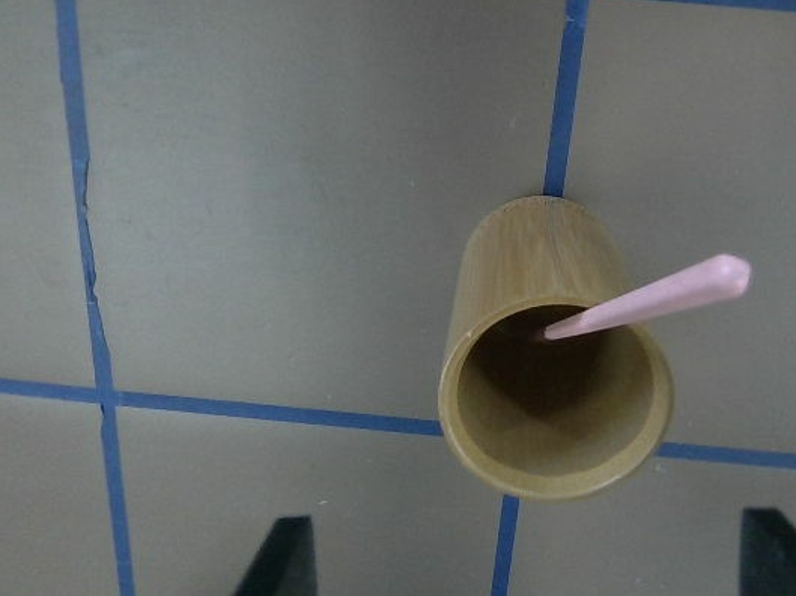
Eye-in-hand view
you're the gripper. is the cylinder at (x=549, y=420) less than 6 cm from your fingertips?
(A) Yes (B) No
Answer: (B)
